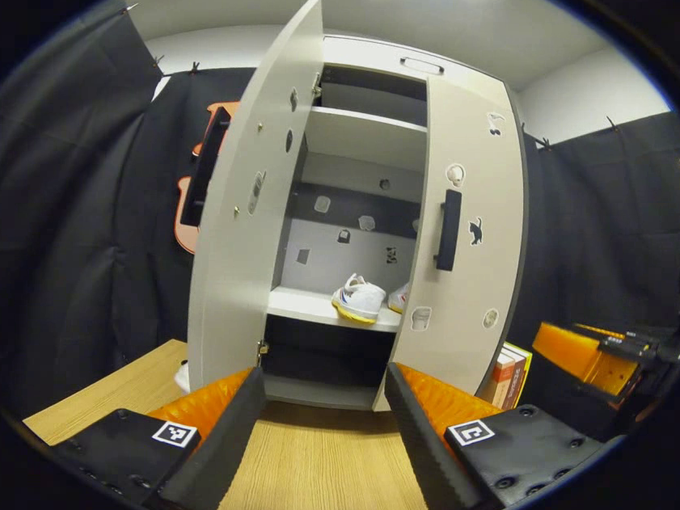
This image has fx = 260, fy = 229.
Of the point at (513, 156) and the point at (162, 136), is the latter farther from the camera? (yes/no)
yes
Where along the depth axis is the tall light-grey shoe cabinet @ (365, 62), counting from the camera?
That's 43.8 centimetres.
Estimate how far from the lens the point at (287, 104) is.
Around 27.8 centimetres.
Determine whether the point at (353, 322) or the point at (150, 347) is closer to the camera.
the point at (353, 322)
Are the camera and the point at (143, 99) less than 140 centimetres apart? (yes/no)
yes
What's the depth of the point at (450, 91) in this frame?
Maybe 40.9 centimetres.
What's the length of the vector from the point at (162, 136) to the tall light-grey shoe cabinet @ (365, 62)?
About 79.8 centimetres apart.
